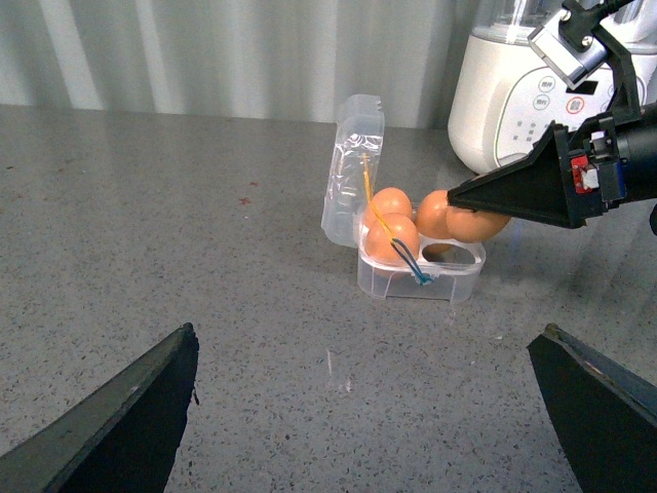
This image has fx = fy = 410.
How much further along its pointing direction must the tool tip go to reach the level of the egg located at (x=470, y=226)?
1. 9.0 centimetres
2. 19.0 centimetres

2. 19.0 centimetres

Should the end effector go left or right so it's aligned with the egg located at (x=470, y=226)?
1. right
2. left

1. right

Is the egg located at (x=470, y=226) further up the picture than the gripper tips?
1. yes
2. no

1. yes

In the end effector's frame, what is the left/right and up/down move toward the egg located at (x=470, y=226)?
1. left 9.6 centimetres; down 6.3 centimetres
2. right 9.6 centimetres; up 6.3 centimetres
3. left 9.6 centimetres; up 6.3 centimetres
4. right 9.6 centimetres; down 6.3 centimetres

4. right 9.6 centimetres; down 6.3 centimetres

